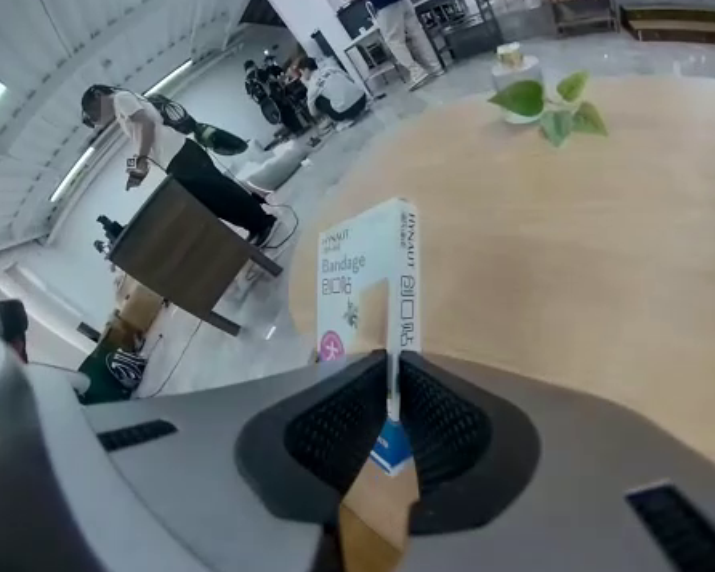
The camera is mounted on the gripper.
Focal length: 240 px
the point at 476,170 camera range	9.5 in
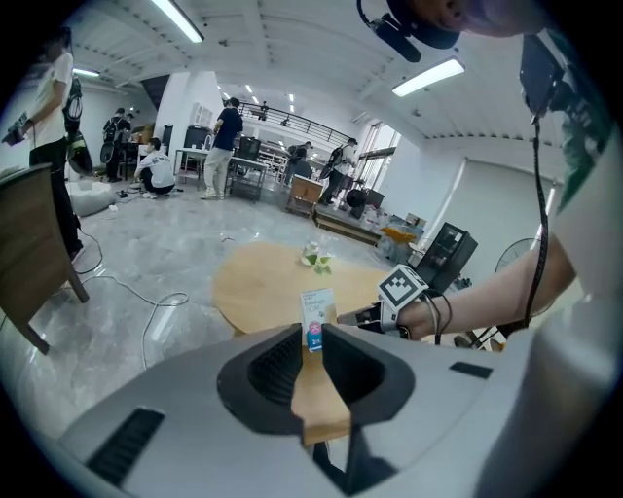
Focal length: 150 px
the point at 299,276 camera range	22.0 in
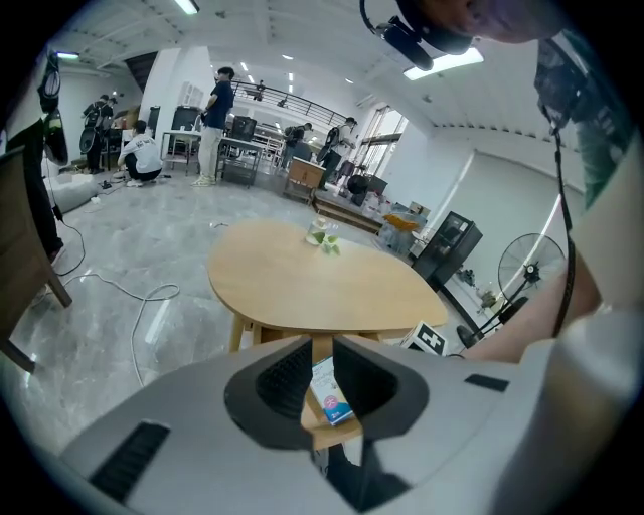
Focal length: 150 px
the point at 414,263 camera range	84.2 in
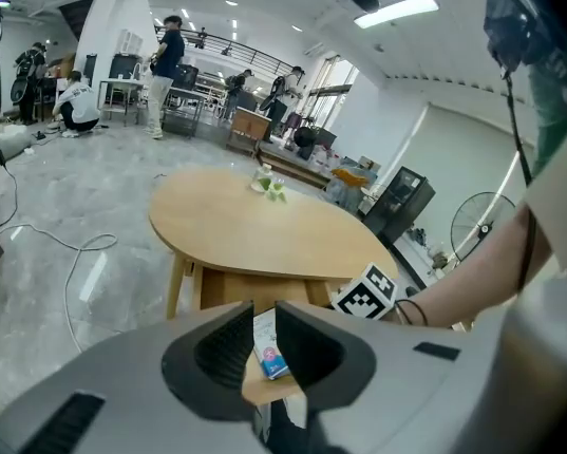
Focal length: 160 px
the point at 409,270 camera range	82.6 in
